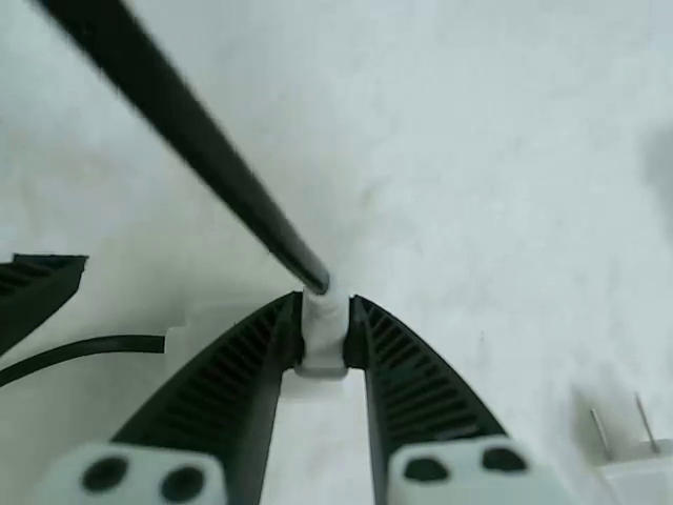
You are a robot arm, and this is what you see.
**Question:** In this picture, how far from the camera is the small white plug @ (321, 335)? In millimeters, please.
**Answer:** 124

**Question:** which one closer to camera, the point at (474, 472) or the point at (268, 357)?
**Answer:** point at (474, 472)

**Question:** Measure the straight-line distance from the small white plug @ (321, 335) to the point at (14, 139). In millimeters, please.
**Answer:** 114

